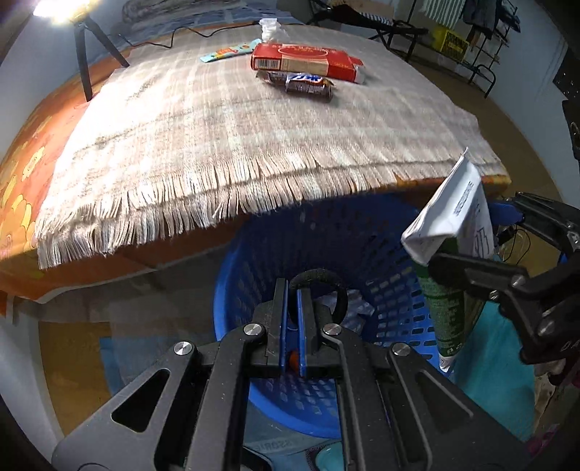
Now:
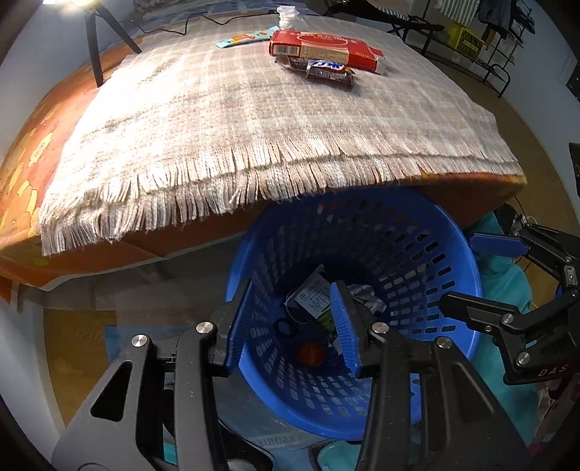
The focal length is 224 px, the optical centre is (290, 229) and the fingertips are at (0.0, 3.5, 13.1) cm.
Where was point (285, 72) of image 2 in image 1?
[266, 87]
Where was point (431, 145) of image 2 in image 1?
[408, 152]
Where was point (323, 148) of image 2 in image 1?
[299, 161]
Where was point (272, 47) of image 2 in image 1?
[254, 61]
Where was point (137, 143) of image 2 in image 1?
[127, 161]
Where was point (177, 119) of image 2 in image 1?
[163, 137]
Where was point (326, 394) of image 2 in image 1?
[317, 396]
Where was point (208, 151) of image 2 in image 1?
[192, 168]
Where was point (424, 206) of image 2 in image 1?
[404, 211]
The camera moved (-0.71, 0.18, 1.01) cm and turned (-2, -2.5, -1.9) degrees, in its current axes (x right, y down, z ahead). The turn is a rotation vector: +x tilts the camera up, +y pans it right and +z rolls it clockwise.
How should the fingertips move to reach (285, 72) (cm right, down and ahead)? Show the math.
Match in image 1: (266, 87)
Lens distortion: too large to triangulate
Depth ≈ 19.2 cm
Right of the camera ≈ -0.5 cm
Down from the camera ≈ -16.3 cm
From the fingertips = (right, down, depth) - fingertips = (-0.5, -16.3, 19.2) - (0.0, 3.5, 13.1) = (-0.5, -19.8, 6.1) cm
Between the fingers? no
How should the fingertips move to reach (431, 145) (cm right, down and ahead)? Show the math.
Match in image 1: (408, 152)
Lens distortion: too large to triangulate
Depth ≈ 17.4 cm
Right of the camera ≈ 13.6 cm
Down from the camera ≈ -8.1 cm
From the fingertips = (right, down, depth) - fingertips = (13.6, -8.1, 17.4) - (0.0, 3.5, 13.1) = (13.6, -11.6, 4.3) cm
Between the fingers? no
